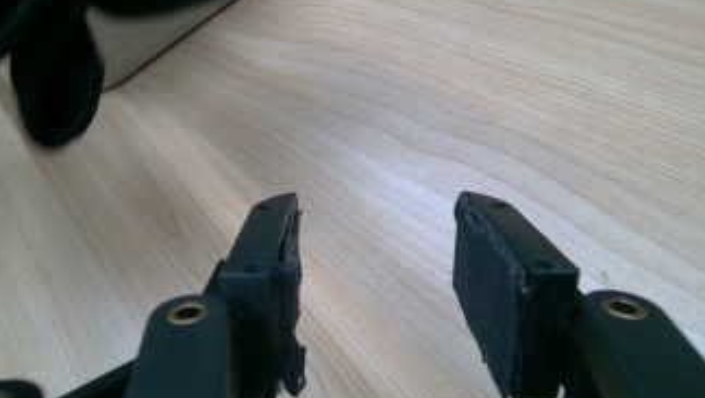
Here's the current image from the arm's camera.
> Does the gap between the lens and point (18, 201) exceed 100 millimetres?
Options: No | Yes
Yes
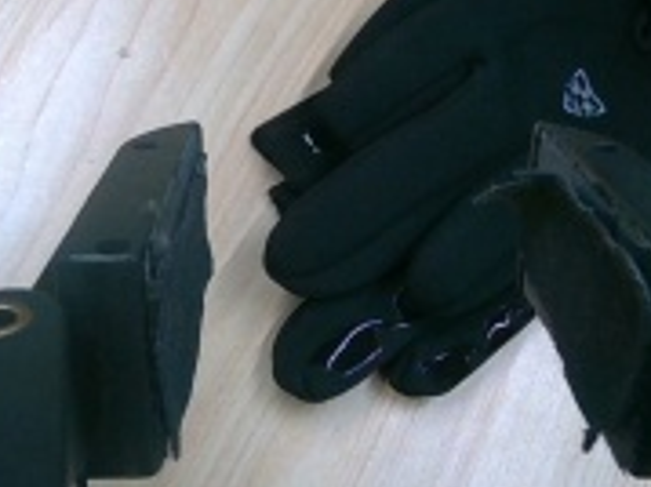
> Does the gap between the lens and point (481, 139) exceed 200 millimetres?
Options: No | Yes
Yes
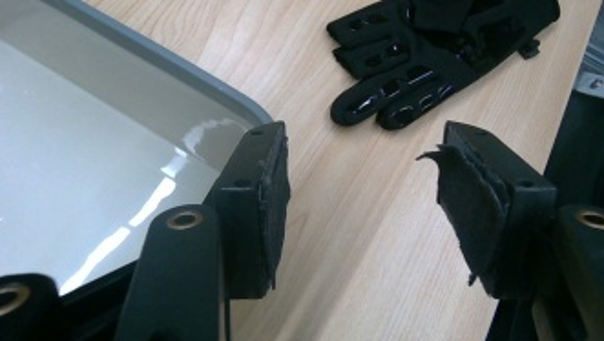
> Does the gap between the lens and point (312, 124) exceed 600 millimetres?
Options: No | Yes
No
